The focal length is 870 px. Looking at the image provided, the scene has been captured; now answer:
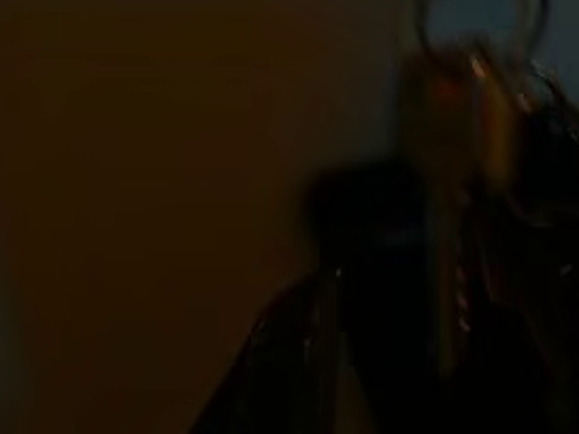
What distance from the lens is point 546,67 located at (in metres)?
0.120

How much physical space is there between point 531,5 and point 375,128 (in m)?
0.028

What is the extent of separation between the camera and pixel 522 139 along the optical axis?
11.0cm

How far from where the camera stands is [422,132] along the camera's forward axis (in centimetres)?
12.2

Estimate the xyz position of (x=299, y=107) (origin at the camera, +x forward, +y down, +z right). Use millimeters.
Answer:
(125, -16, 2)

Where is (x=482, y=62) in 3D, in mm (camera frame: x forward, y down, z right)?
(114, -20, 26)

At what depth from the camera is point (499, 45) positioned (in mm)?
119

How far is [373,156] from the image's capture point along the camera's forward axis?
12.8 centimetres

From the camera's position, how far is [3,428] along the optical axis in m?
0.152

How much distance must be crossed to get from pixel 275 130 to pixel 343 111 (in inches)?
0.40

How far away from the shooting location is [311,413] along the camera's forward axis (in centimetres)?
8.4

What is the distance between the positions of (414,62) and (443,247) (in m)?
0.028

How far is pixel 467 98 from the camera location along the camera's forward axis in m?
0.112

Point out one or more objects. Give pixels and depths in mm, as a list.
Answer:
- keys (482, 164): 111 mm
